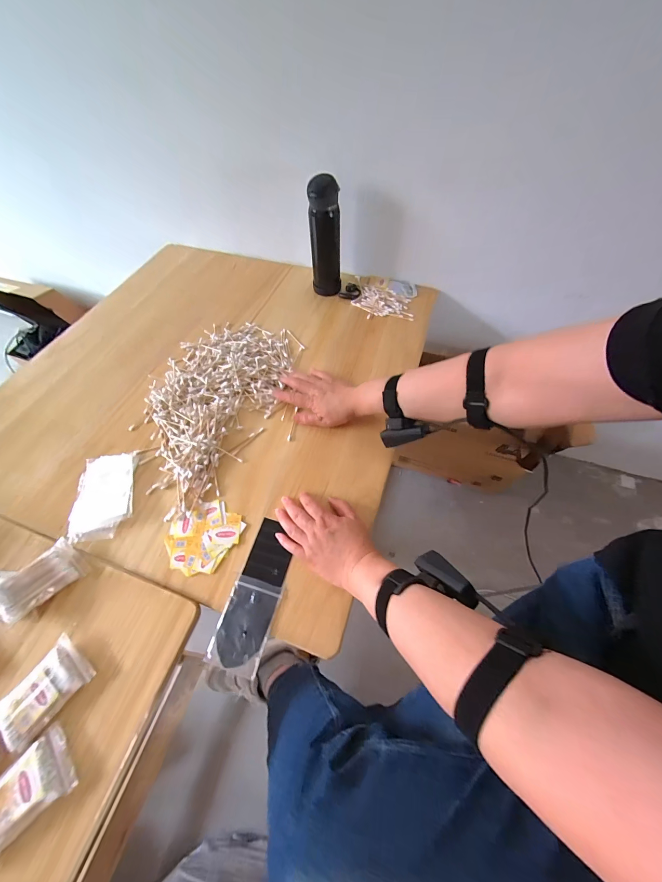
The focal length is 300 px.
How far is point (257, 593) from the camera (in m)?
0.41
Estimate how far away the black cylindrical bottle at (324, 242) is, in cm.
66.9
